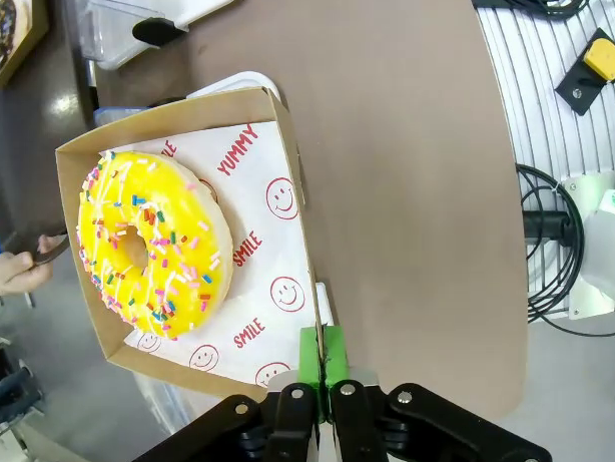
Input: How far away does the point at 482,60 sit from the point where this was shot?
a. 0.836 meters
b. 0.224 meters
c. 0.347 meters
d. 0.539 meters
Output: c
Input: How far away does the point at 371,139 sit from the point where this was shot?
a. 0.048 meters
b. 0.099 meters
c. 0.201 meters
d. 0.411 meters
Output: d
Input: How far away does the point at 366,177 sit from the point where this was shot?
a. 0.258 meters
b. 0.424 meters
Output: b
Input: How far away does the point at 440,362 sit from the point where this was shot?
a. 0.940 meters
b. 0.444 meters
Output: b
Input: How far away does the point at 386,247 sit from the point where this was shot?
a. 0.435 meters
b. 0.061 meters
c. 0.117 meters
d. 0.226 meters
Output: a
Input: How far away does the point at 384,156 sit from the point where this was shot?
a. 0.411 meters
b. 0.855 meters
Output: a
